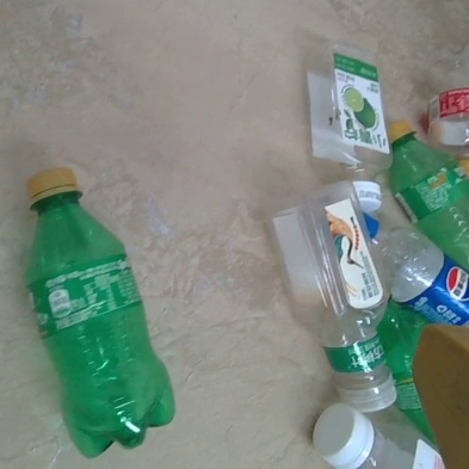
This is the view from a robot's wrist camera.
As seen in the picture, which way should the gripper move horizontally to close the gap between itself and the blue label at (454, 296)?
A: left B: right
Answer: B
On screen, must the green bottle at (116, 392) move down or up to reach the blue label?
A: up B: down
Answer: A
Measured from the camera, is the blue label closer or farther than the green bottle?
A: closer B: farther
Answer: B
quick one: does the blue label move right or left to get to the green bottle?
A: right B: left
Answer: B
